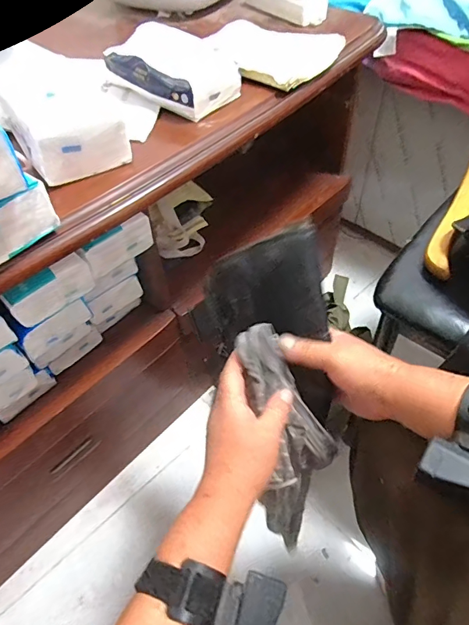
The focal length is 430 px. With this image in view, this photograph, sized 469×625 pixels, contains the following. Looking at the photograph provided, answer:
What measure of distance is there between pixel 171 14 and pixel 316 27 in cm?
24.9

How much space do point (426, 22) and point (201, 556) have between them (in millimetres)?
864

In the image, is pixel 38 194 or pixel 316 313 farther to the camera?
pixel 316 313

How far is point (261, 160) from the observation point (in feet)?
3.004

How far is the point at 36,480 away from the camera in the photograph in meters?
0.729

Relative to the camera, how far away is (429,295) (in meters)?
0.516

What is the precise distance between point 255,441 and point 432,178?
32.94 inches

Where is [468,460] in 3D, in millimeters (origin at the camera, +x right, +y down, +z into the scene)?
(167, 105, 310)

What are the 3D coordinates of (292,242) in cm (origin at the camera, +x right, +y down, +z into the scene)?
(5.3, -6.4, 39.8)

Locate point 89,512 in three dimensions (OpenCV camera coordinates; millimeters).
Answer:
(-260, 357, 777)

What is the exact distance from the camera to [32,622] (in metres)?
0.678

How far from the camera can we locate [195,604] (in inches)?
10.94

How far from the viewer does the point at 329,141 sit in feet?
2.825

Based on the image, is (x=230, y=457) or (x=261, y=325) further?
(x=261, y=325)

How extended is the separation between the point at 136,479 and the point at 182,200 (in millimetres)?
519

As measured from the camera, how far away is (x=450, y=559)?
1.161ft

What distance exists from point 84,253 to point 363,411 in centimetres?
33.1

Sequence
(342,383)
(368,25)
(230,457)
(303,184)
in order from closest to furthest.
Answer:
(230,457) → (342,383) → (368,25) → (303,184)

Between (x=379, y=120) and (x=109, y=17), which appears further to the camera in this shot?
(x=379, y=120)

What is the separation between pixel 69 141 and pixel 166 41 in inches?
8.70

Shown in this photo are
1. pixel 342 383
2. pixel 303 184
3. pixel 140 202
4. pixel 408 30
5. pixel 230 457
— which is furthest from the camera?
pixel 303 184

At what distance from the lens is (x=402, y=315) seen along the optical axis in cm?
51.5

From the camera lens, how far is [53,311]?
47.4 centimetres
